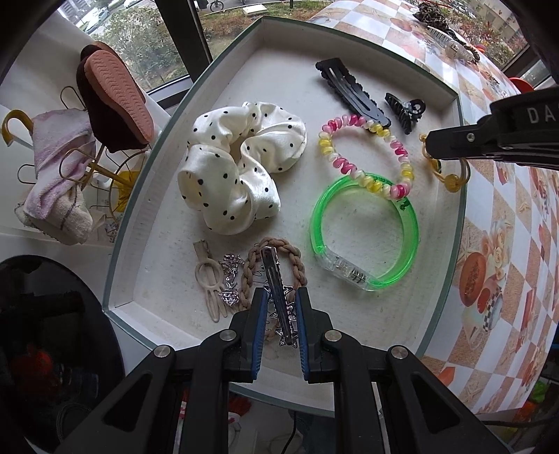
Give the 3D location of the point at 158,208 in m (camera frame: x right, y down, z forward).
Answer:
(-0.093, -0.022, 0.143)

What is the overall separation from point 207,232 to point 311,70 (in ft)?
0.557

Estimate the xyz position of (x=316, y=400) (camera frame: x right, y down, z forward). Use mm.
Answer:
(24, 110, 115)

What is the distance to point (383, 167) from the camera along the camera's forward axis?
145 mm

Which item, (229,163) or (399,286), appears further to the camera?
(399,286)

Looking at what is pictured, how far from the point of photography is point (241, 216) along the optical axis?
0.372ft

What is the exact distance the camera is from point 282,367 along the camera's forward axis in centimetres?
13.5

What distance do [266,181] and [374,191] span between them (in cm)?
6.4

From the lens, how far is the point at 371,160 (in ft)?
0.477

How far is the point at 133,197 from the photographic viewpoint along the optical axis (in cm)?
11.4

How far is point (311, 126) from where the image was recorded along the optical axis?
0.147 meters

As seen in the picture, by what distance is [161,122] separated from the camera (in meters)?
0.503

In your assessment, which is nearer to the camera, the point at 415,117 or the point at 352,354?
the point at 352,354

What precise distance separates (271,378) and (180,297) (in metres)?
0.086

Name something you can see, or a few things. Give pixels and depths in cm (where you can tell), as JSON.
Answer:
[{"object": "shallow tray", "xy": [353, 48]}, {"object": "braided brown hair tie", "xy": [252, 269]}, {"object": "silver star hair clip", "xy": [277, 290], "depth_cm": 12.4}, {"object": "green bangle", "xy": [363, 238]}, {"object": "white polka-dot scrunchie", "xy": [237, 171]}]

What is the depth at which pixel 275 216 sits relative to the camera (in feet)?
0.462

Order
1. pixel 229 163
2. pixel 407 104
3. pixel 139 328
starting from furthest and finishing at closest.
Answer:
pixel 407 104 > pixel 139 328 > pixel 229 163

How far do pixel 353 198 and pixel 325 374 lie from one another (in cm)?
11.4
